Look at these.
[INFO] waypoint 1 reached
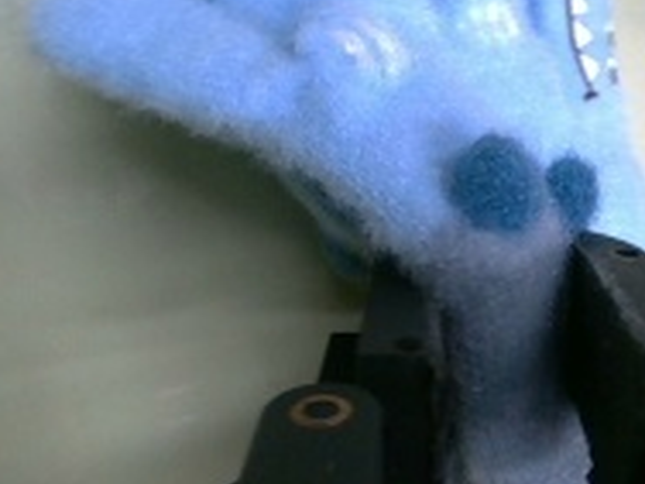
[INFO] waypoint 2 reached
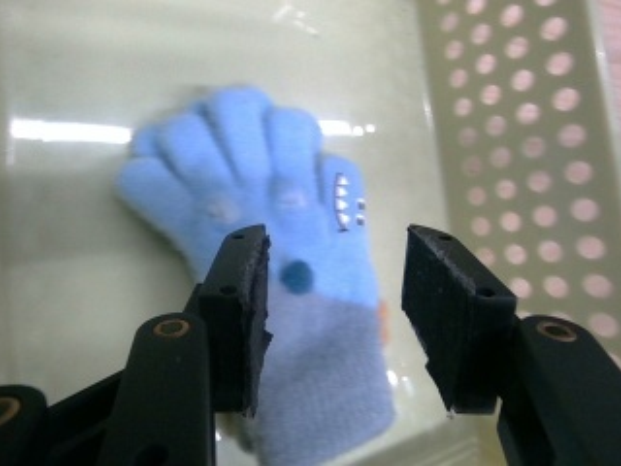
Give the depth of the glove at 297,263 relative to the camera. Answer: Roughly 14.9cm
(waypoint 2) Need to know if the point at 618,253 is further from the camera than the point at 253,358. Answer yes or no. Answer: Yes
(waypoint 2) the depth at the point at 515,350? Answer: Roughly 7.0cm
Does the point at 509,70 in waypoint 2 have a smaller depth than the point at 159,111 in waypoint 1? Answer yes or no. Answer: No
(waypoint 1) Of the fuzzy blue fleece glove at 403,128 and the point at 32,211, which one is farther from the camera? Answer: The point at 32,211
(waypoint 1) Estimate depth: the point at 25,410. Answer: Roughly 11.8cm
